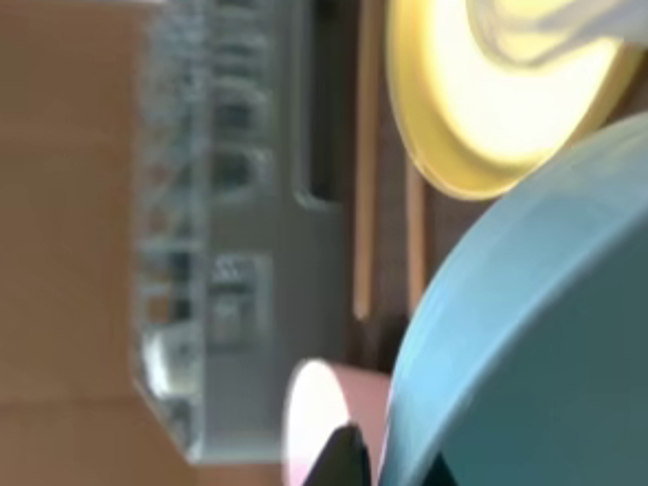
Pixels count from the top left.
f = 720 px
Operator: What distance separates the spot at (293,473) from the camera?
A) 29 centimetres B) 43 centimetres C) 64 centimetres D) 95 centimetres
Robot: B
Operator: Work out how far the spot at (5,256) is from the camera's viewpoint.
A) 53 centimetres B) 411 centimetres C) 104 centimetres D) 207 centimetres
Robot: C
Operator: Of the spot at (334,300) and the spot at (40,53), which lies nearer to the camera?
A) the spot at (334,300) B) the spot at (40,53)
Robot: A
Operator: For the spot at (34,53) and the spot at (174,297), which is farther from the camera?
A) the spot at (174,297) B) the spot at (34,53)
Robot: B
